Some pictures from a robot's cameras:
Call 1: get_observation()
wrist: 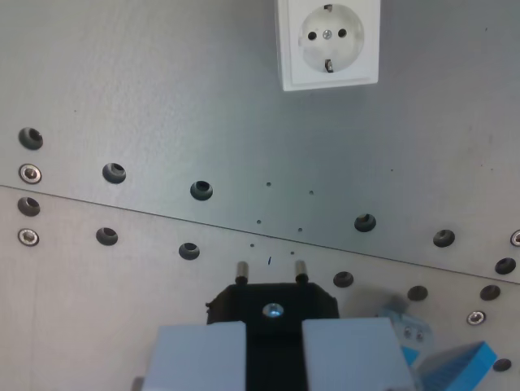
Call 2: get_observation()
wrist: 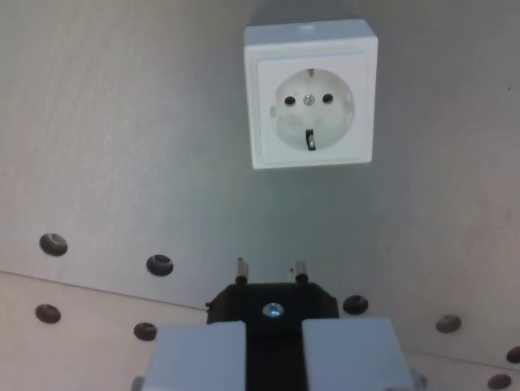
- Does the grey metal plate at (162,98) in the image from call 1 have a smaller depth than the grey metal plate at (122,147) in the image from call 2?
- No
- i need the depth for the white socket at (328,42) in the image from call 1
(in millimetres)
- Around 316 mm
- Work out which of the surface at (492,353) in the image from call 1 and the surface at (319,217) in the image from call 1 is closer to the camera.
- The surface at (319,217) in the image from call 1
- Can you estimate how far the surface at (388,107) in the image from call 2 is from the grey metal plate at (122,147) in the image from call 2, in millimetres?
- Around 158 mm
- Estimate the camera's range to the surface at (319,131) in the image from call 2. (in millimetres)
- Around 251 mm
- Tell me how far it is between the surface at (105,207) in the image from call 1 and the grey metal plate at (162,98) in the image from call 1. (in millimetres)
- Around 108 mm
